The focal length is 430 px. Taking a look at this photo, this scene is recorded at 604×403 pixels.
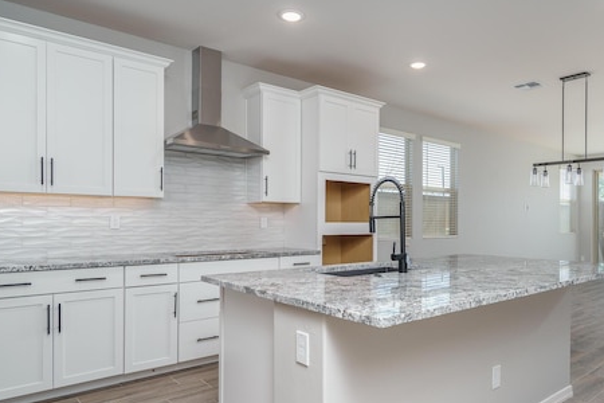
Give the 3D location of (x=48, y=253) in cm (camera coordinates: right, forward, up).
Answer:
(-184, 333, -39)

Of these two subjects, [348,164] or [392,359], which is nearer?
[392,359]

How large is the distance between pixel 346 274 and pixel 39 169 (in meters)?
2.21

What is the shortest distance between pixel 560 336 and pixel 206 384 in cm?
253

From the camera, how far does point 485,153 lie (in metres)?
6.78

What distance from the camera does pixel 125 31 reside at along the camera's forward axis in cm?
373

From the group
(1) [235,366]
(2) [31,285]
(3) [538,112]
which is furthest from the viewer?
(3) [538,112]

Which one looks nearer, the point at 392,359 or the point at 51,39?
the point at 392,359

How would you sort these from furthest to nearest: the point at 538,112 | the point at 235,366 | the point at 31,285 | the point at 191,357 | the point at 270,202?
the point at 538,112 > the point at 270,202 > the point at 191,357 > the point at 31,285 > the point at 235,366

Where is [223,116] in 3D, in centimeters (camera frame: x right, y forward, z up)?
(-72, 417, 79)

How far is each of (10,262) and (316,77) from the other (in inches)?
124

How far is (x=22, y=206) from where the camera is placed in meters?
3.29

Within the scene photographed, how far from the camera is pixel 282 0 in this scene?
3063 mm

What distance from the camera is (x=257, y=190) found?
164 inches

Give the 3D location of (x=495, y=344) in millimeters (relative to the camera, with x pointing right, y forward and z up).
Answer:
(1070, 2213, -788)

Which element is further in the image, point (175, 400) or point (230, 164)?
point (230, 164)

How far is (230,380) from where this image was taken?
2204 mm

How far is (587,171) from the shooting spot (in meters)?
8.84

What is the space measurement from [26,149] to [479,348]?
3.12m

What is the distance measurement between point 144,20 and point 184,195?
1.41 m

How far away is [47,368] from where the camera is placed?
2.87 metres

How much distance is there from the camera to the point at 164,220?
3828 millimetres

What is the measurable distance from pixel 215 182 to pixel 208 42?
1.21 meters
